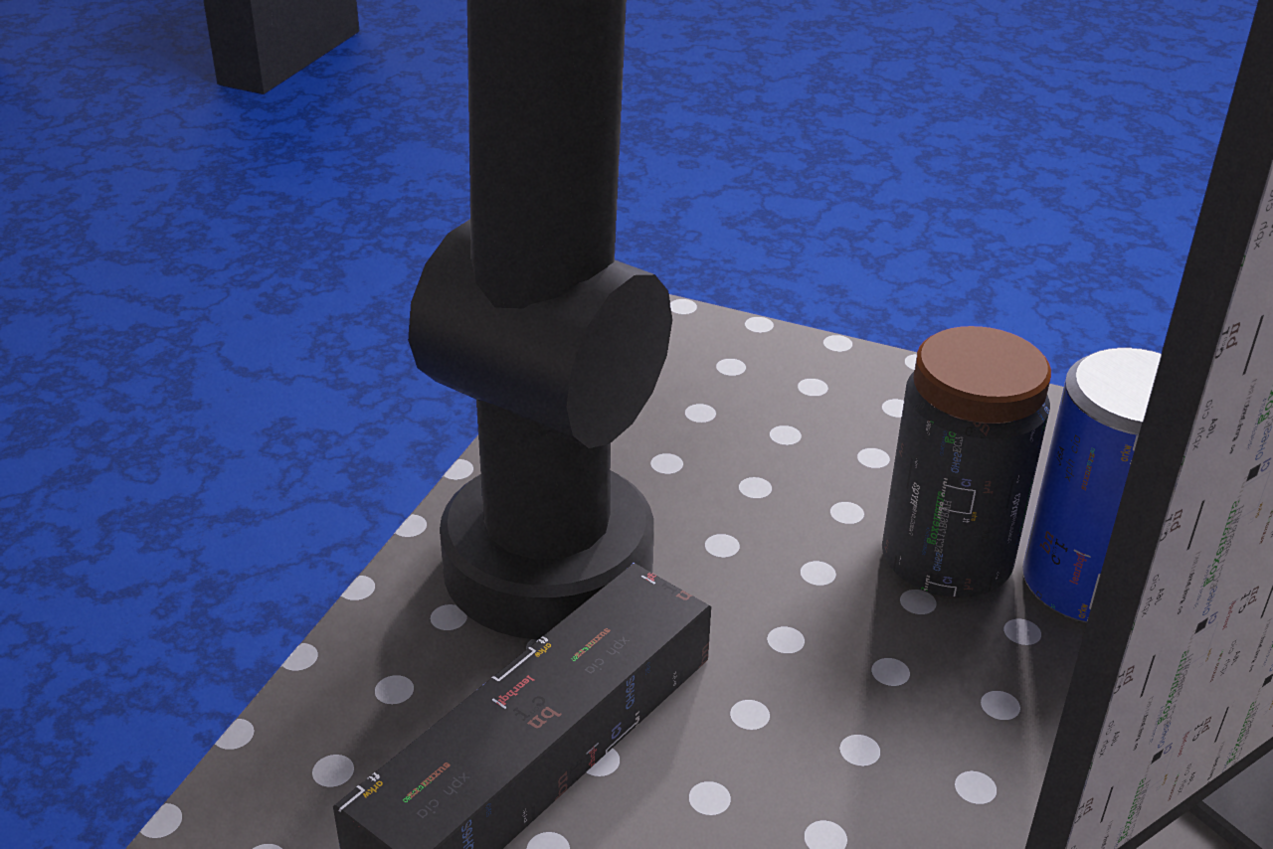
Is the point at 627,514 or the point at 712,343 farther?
the point at 712,343

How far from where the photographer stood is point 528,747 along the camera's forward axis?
59.8 cm

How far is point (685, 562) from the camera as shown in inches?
29.24

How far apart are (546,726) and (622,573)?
9.8 cm

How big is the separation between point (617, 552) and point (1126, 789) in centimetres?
29.1

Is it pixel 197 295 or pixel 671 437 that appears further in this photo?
pixel 197 295

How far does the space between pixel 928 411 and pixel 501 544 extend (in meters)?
0.21

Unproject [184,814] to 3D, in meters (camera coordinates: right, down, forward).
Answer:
(-0.188, 0.162, 0.613)

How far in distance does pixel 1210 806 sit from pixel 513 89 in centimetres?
40.7

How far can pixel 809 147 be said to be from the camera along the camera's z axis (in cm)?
263.7

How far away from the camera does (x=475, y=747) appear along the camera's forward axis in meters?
0.60

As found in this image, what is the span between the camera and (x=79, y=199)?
2.44 metres

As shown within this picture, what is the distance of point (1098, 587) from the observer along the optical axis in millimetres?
391

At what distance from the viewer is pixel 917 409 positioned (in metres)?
0.68

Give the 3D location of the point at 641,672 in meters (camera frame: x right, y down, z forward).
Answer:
(0.002, 0.107, 0.637)

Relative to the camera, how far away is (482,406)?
25.80 inches

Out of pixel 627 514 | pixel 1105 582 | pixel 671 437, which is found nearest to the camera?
pixel 1105 582

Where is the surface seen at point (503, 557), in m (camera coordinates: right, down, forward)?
(-0.062, 0.062, 0.692)

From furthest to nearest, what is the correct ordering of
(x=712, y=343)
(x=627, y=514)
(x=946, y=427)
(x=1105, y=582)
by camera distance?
(x=712, y=343)
(x=627, y=514)
(x=946, y=427)
(x=1105, y=582)

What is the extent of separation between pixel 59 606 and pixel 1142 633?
1.50 metres

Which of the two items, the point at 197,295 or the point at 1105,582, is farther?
the point at 197,295

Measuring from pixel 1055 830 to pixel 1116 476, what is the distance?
249mm

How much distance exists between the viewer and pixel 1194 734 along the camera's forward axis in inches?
18.57
